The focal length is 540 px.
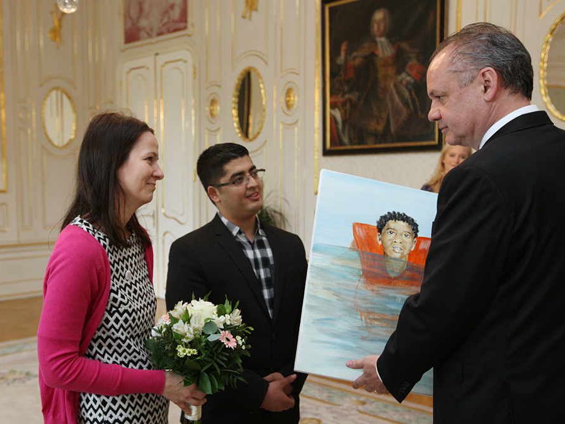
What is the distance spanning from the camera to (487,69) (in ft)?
4.95

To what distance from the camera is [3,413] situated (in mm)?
3924

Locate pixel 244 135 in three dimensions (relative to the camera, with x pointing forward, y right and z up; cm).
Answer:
(715, -51, 102)

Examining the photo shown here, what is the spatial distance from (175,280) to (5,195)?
7249 mm

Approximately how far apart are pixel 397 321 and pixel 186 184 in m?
6.45

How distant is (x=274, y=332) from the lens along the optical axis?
216 cm

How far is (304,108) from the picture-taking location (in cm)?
653

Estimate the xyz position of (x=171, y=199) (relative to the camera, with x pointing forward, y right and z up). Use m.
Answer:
(8.11, -1.69, 0.19)

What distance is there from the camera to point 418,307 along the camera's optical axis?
4.89 ft

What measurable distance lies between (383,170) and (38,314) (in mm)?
4973

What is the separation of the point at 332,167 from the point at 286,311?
166 inches

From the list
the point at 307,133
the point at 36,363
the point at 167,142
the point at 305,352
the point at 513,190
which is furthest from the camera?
the point at 167,142

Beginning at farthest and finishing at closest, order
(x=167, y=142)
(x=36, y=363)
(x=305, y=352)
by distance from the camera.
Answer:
1. (x=167, y=142)
2. (x=36, y=363)
3. (x=305, y=352)

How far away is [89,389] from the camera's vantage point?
1562 millimetres

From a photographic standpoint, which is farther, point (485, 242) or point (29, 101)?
point (29, 101)

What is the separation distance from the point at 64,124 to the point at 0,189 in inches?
59.9

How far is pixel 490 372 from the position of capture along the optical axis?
1.41m

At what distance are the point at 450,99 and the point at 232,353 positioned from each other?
3.30 feet

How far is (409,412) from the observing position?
405 cm

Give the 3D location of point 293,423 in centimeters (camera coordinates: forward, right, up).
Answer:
(227, 5, -89)

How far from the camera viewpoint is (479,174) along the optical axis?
1400 mm

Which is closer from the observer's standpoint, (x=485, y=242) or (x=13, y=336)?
(x=485, y=242)

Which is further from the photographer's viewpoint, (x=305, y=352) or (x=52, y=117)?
(x=52, y=117)
